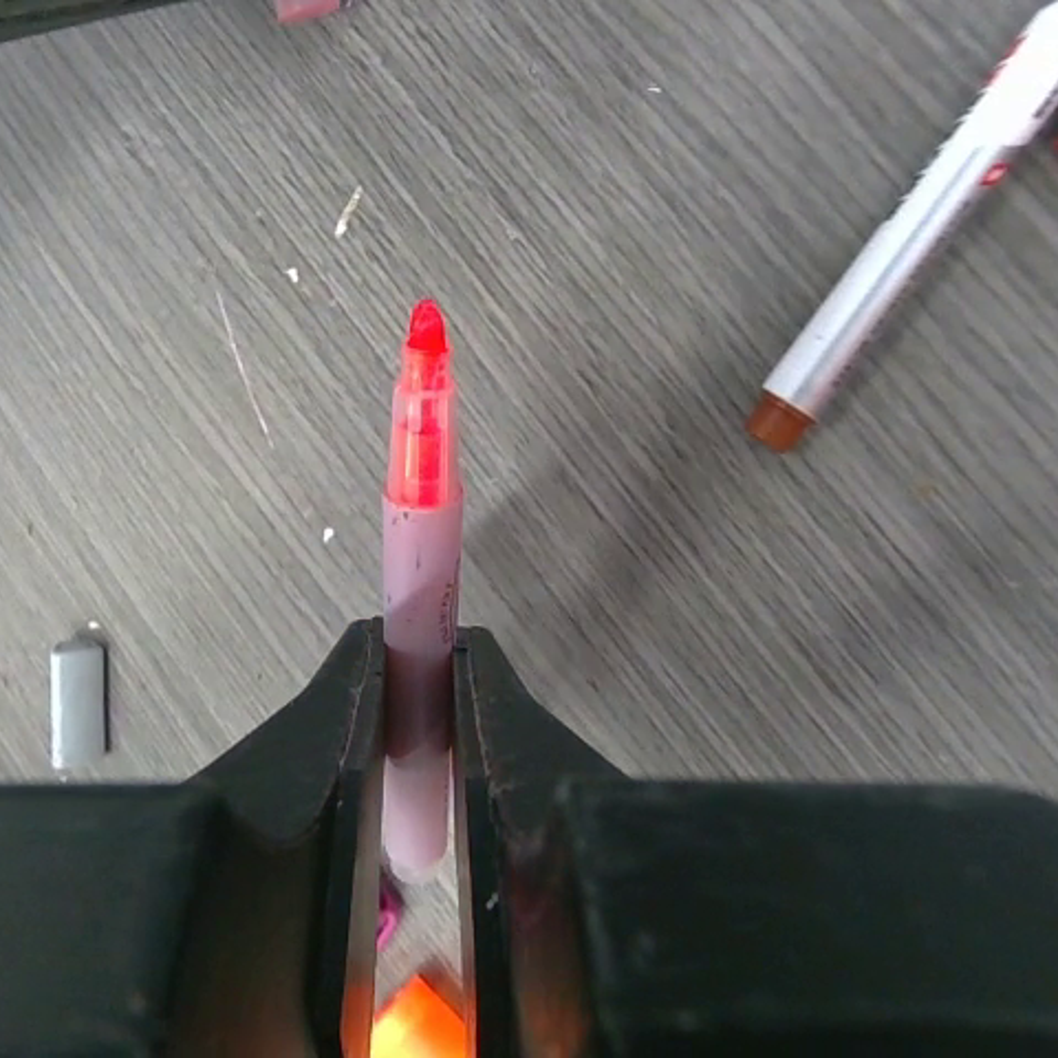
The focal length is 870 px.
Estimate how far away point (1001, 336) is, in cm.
13.8
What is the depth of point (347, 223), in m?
0.177
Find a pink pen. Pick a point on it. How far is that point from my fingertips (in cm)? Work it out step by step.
Where the fingertips would meet: pixel (420, 642), depth ≈ 14.9 cm
Pink pen: pixel (424, 501), depth ≈ 11.8 cm
Forward = object depth − fingertip depth = 11.8 − 14.9 = -3.1 cm
Right of the fingertips ≈ 0.1 cm
Down from the fingertips ≈ -2.3 cm
Total distance = √(forward² + right² + down²) = √((-3.1)² + 0.1² + (-2.3)²) = 3.9 cm
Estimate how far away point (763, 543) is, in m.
0.155
